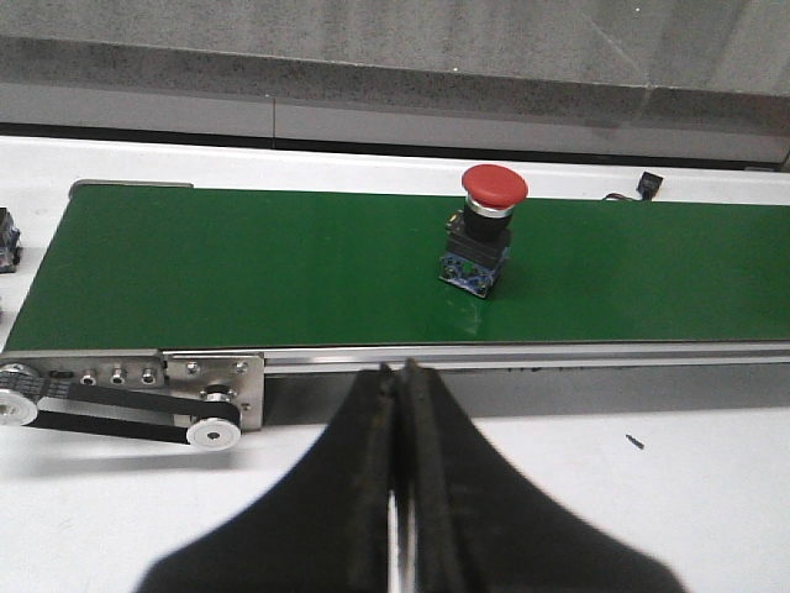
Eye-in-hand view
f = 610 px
Question: What lateral offset do the fingertips have to make up to be aligned with the green conveyor belt (inches)?
Answer: 5.7 in left

Question: The red button: nearer than 6 in to the end effector's fingertips? Reply YES or NO.
Answer: NO

Question: At what distance from the camera does the green conveyor belt appear (inches)?
Answer: 14.4 in

